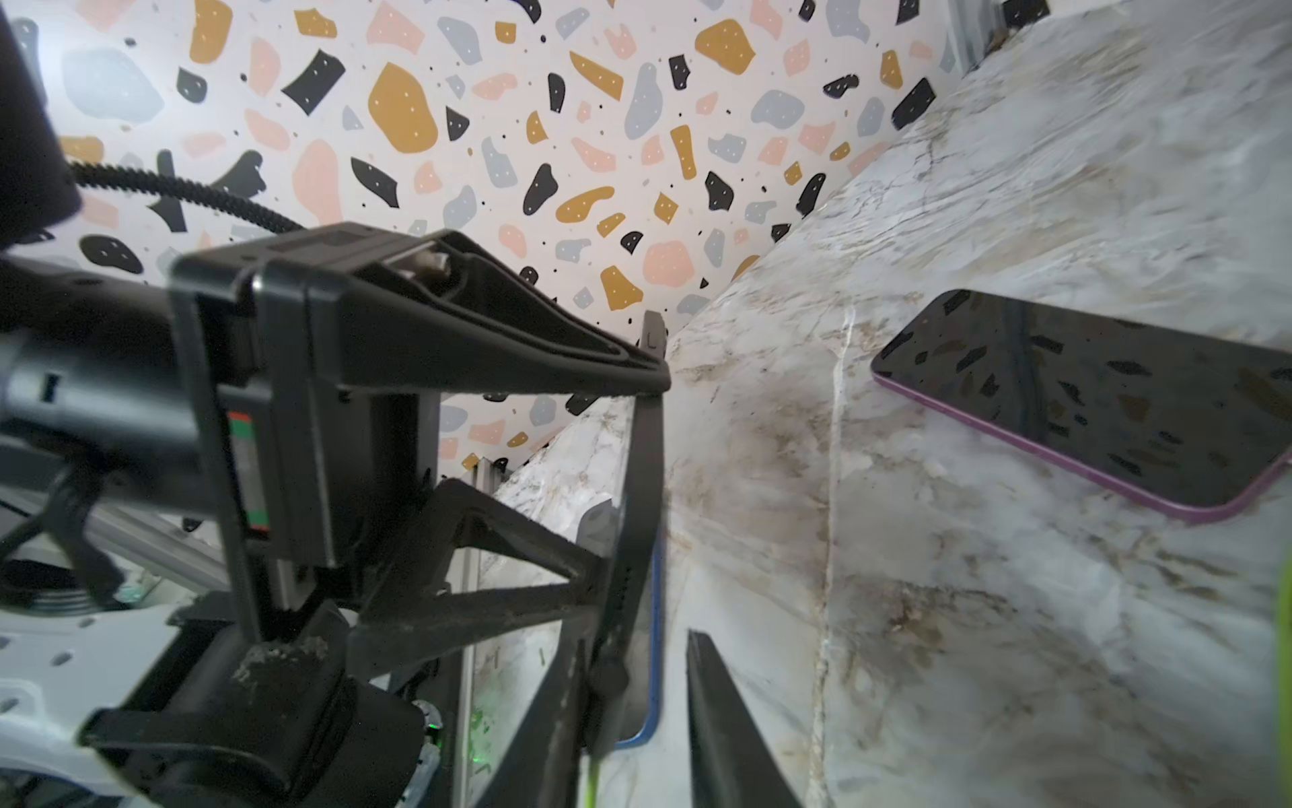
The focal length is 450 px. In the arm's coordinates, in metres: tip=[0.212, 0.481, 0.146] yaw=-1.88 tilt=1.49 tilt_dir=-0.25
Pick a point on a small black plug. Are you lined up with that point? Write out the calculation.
Small black plug: pixel (607, 681)
Spot straight below the gripper: (639, 659)
Offset right in the picture: about -0.004 m
Offset up in the picture: about -0.005 m
Picture right, in the arm's axes = (cos(yaw), sin(yaw)) = (cos(-1.88), sin(-1.88)) = (-0.304, -0.953)
Picture up, in the arm's axes = (-sin(yaw), cos(yaw)) = (0.953, -0.304)
Move = offset right * picture right + offset up * picture up = -0.004 * (-0.304, -0.953) + (-0.005) * (0.953, -0.304) = (-0.004, 0.005) m
Goal = tip + move = (0.212, 0.481) + (-0.004, 0.005) = (0.208, 0.486) m
Distance to move = sqrt((-0.004)^2 + 0.005^2) = 0.006 m
Lined up (within 0.02 m)? 0.006 < 0.02, so yes
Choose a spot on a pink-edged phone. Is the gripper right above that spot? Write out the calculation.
Pink-edged phone: pixel (1089, 405)
Spot straight below the gripper: (639, 659)
Offset right in the picture: about 0.146 m
Offset up in the picture: about 0.104 m
Picture right, in the arm's axes = (cos(yaw), sin(yaw)) = (cos(-1.88), sin(-1.88)) = (-0.304, -0.953)
Picture up, in the arm's axes = (-sin(yaw), cos(yaw)) = (0.953, -0.304)
Move = offset right * picture right + offset up * picture up = 0.146 * (-0.304, -0.953) + 0.104 * (0.953, -0.304) = (0.055, -0.171) m
Goal = tip + move = (0.212, 0.481) + (0.055, -0.171) = (0.267, 0.310) m
Distance to move = sqrt(0.055^2 + (-0.171)^2) = 0.180 m
Lined up (within 0.02 m)? 0.180 >= 0.02, so no
